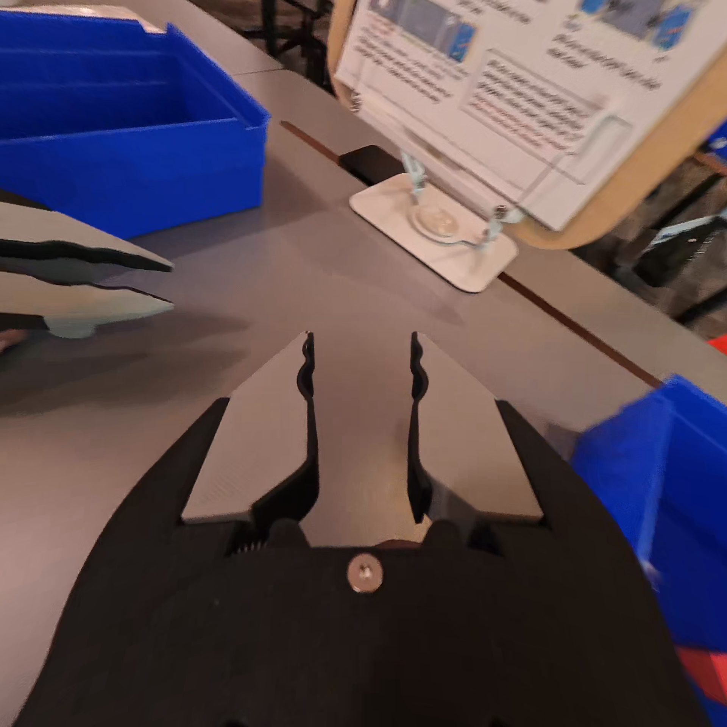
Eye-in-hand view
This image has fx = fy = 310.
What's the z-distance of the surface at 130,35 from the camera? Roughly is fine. 34 centimetres
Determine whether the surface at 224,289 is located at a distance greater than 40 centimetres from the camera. No
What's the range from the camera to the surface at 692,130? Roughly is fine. 20 centimetres
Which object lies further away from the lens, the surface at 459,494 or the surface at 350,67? The surface at 350,67
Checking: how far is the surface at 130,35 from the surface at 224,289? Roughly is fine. 32 centimetres
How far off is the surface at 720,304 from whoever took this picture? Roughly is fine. 55 centimetres
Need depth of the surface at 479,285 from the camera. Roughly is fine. 40 centimetres
